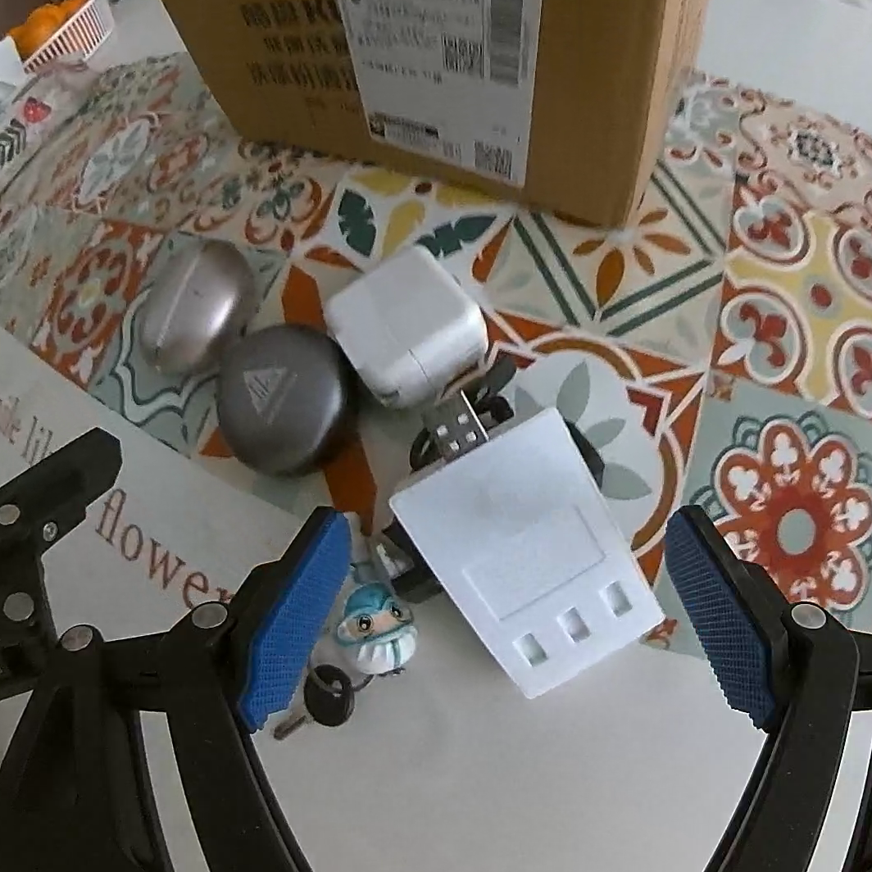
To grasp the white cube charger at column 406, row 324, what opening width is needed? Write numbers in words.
Four centimetres

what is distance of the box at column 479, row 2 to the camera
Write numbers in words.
Twelve centimetres

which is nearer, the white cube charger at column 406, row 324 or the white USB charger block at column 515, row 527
The white USB charger block

